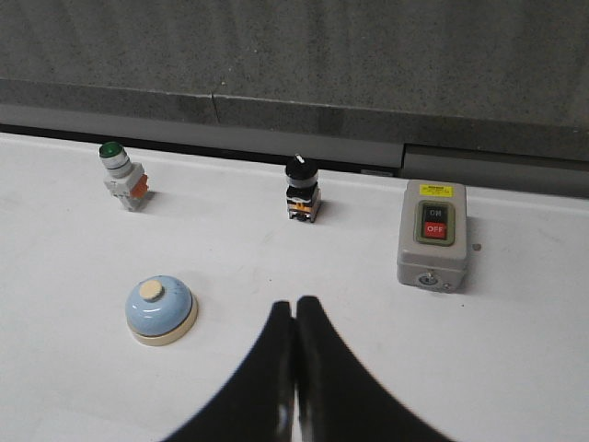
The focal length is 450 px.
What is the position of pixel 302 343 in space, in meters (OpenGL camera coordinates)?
(0.002, -0.026, -0.089)

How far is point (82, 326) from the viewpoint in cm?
42.9

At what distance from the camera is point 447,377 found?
0.368 m

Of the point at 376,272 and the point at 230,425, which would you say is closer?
the point at 230,425

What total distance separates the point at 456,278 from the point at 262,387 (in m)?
0.367

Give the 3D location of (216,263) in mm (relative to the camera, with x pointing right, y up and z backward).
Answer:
(-78, -56, -471)

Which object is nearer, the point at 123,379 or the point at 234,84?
the point at 123,379

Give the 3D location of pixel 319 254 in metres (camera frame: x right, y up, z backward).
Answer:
(0.029, -0.046, -0.468)

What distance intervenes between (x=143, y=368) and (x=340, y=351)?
1.165 ft

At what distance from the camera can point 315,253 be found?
46.9cm

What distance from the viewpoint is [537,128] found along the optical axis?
44.2 cm

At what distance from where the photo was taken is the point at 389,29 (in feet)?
2.010

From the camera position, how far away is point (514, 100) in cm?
46.9

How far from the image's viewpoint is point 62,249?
503 mm

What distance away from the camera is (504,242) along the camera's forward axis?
0.461 meters

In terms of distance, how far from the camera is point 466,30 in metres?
0.591

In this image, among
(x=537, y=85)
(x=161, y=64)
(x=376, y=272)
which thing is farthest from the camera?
(x=161, y=64)

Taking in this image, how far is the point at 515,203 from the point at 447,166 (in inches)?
3.20

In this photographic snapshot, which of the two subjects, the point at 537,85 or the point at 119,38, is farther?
the point at 119,38

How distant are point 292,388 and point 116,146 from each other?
1.564 ft

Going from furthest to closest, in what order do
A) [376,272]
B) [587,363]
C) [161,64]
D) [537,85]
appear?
[161,64], [537,85], [376,272], [587,363]

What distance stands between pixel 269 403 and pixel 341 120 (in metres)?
0.449

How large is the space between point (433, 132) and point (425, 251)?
0.144m
